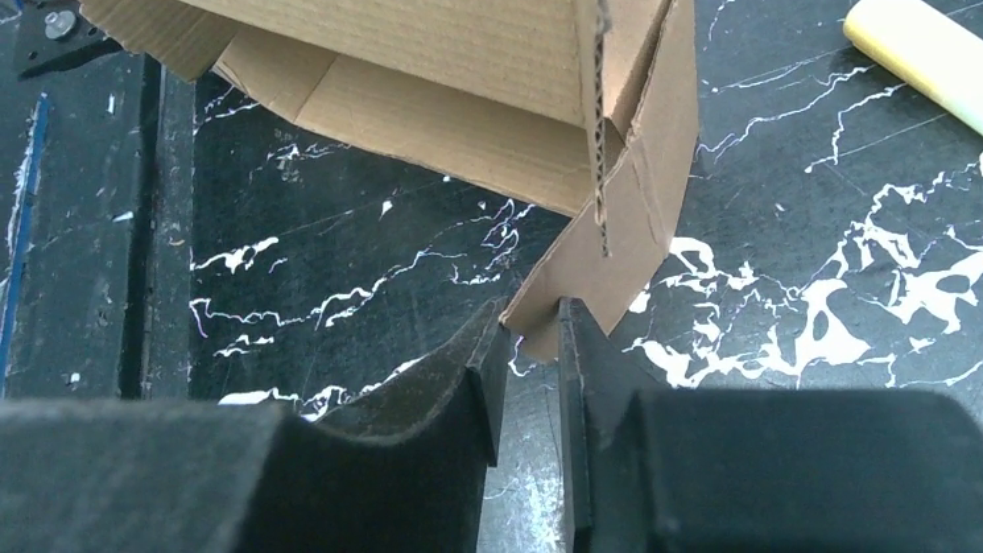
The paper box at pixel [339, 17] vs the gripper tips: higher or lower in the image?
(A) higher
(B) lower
A
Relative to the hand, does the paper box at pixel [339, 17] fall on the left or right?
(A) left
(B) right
A
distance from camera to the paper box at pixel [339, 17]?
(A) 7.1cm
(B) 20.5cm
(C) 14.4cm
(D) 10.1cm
C
